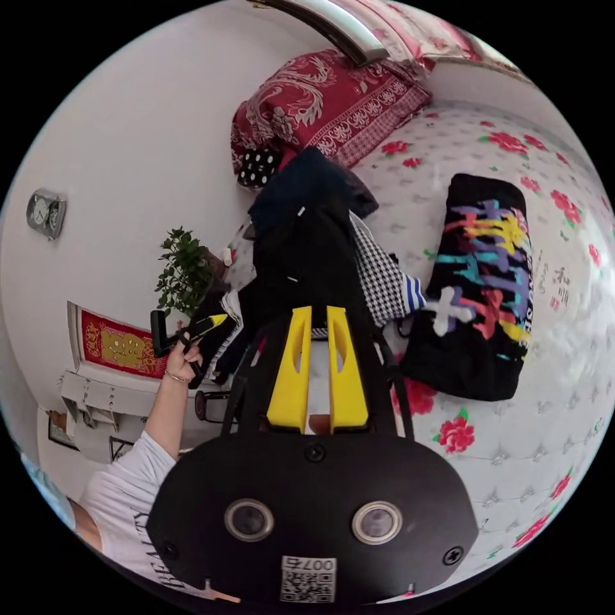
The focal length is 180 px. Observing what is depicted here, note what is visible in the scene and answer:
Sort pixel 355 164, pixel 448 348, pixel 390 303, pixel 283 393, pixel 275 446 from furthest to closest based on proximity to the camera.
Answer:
pixel 355 164 > pixel 390 303 > pixel 448 348 > pixel 283 393 > pixel 275 446

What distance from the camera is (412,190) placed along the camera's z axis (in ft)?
1.252

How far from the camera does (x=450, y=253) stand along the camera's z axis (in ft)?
0.818

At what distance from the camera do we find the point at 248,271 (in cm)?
70.8

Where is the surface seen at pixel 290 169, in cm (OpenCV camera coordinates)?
(-5.2, -40.3, 40.6)

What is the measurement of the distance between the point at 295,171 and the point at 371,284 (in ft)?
1.235

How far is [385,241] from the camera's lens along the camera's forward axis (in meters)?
0.388

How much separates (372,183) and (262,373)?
2.171 ft

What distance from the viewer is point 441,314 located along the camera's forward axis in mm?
249

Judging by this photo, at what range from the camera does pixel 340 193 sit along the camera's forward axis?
392 mm

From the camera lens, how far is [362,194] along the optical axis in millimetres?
405

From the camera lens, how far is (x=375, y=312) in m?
0.305

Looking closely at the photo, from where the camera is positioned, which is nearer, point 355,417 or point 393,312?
point 355,417

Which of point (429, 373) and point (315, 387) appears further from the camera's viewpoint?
point (315, 387)

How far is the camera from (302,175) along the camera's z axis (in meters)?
0.386

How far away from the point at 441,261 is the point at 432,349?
0.156 metres

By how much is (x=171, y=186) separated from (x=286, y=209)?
865mm

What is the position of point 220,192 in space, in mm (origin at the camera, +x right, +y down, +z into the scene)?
(-511, -701, 829)

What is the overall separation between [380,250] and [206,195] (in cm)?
103.3

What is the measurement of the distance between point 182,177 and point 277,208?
801mm

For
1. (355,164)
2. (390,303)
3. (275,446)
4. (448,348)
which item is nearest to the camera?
(275,446)

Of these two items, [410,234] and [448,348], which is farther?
[410,234]

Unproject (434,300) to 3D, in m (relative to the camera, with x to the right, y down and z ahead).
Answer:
(0.214, -0.024, 0.263)
